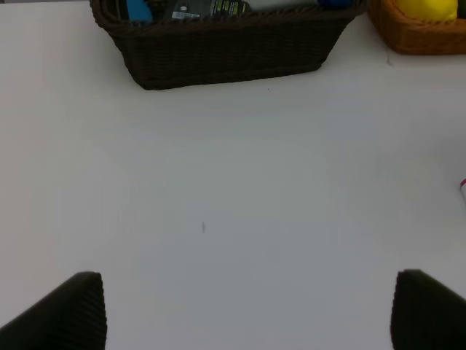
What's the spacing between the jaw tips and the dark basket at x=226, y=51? Estimated at 415 millimeters.
